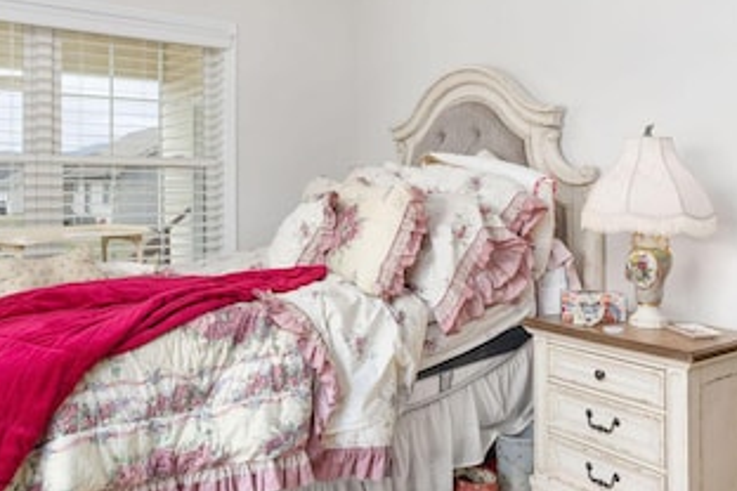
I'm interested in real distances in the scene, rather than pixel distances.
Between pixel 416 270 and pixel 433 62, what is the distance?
5.45 ft

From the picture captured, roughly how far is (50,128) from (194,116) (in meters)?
0.76

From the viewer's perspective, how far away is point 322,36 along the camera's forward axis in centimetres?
439

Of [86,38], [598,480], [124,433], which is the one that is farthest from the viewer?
[86,38]

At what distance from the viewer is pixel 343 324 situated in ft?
7.68

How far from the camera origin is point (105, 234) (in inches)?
139

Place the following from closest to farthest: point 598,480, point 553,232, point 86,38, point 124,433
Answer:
point 124,433 < point 598,480 < point 553,232 < point 86,38

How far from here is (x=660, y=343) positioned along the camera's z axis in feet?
7.20

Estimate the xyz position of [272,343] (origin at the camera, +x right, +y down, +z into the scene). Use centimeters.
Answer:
(-28, 28, 220)

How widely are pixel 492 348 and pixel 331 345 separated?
2.44 ft

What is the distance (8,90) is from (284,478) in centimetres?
246

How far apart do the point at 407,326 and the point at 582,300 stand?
625 mm

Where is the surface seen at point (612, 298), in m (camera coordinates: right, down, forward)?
(0.88, 0.18, 2.56)

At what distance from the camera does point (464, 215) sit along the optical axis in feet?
8.79

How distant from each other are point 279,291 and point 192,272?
91cm

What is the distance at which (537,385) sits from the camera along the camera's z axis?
103 inches

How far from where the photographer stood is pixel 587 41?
117 inches

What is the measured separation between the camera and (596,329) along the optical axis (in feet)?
7.95

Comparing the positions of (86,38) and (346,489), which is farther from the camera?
(86,38)

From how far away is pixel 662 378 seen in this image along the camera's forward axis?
7.13 ft

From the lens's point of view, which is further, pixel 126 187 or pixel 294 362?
pixel 126 187

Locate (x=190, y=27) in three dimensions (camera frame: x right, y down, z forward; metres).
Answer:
(-0.97, -1.20, 3.89)
